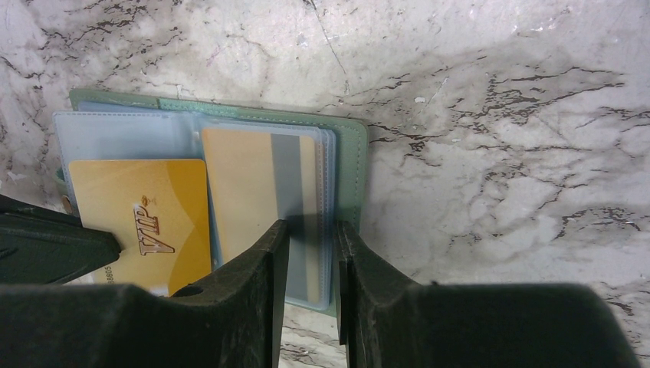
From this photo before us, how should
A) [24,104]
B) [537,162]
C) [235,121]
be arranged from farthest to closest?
[24,104] > [235,121] > [537,162]

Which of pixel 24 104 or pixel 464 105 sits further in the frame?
pixel 24 104

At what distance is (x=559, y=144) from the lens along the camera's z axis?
0.12m

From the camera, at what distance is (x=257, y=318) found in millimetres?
75

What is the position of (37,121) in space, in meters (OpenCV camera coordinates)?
(-0.170, -0.038, 0.193)

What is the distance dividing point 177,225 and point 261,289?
0.10 meters

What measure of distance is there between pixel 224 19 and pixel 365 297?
127 mm

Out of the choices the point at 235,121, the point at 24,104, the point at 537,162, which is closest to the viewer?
the point at 537,162

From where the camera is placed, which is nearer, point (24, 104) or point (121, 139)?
point (121, 139)

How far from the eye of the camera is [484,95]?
0.389ft

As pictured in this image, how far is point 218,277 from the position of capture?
0.272 feet

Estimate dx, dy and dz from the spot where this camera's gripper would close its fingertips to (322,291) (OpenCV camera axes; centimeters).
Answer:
(0.4, 3.4, 1.6)

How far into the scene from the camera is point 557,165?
0.12 m

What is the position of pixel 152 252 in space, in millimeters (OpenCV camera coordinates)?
(-86, 33, 163)

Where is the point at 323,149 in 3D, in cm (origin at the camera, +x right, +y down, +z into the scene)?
(-0.2, -1.5, 13.4)

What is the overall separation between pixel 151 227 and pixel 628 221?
0.20 m

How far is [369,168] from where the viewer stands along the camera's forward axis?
0.465 feet

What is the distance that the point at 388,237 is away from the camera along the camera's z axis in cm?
15.1

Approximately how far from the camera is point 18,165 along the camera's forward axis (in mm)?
213

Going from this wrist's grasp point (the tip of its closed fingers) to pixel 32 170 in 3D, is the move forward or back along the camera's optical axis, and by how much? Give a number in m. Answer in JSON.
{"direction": "forward", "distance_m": 0.061}

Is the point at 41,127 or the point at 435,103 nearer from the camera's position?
the point at 435,103

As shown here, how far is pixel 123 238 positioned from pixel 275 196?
0.253ft

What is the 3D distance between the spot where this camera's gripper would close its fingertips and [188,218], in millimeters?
61

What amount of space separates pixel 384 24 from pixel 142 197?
0.13 m

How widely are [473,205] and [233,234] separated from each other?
111 millimetres

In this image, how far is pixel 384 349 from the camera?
0.05 meters

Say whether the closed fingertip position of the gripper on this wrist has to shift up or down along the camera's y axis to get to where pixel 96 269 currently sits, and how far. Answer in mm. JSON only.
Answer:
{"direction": "down", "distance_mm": 22}
